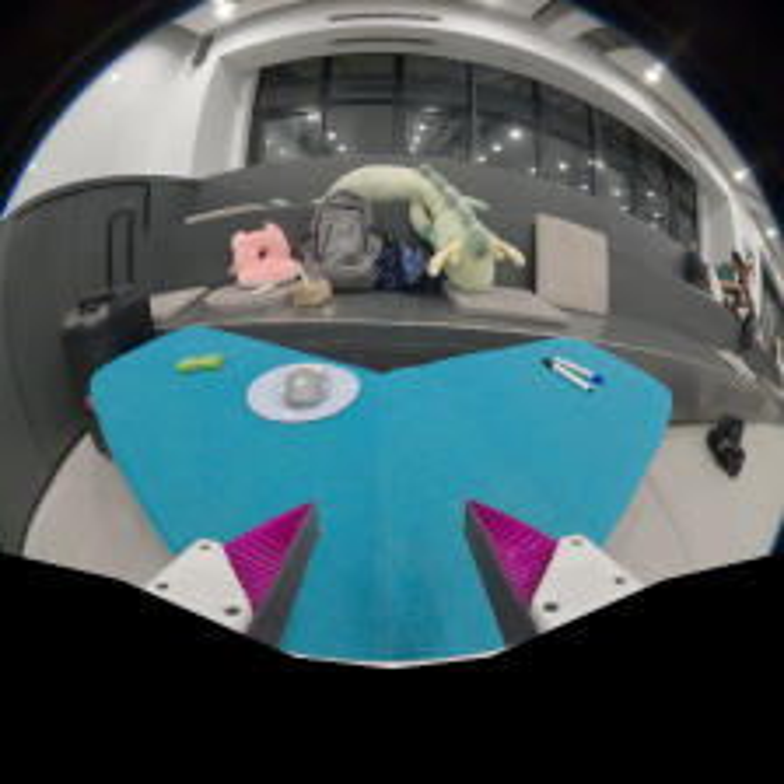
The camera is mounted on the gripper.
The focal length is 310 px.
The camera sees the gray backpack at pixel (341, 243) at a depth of 1.133 m.
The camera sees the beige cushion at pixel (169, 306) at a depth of 0.987 m.
